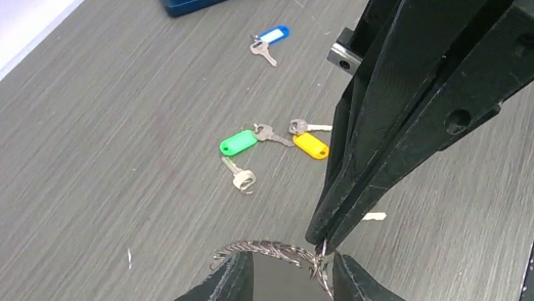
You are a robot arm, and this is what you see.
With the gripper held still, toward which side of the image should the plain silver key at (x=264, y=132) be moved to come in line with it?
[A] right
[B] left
A
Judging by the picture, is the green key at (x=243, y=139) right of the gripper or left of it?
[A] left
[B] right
A
